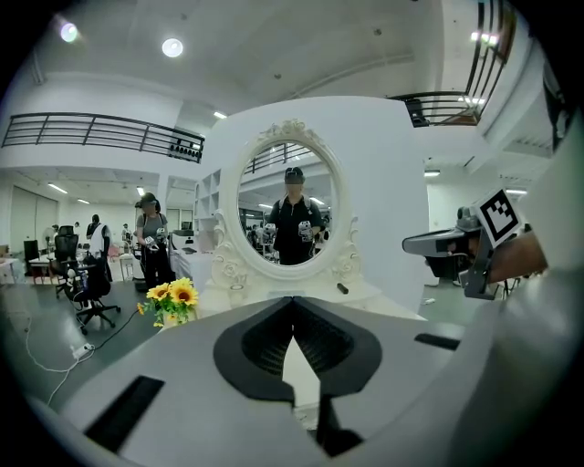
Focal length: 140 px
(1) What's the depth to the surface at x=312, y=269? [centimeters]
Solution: Approximately 56.1cm.
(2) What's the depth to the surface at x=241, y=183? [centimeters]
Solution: Approximately 53.6cm.
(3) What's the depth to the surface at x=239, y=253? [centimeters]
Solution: Approximately 50.3cm.
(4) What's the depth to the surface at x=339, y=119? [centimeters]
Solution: Approximately 104.6cm.
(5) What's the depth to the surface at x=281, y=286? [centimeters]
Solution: Approximately 53.1cm.
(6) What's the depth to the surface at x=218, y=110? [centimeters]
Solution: Approximately 342.8cm.
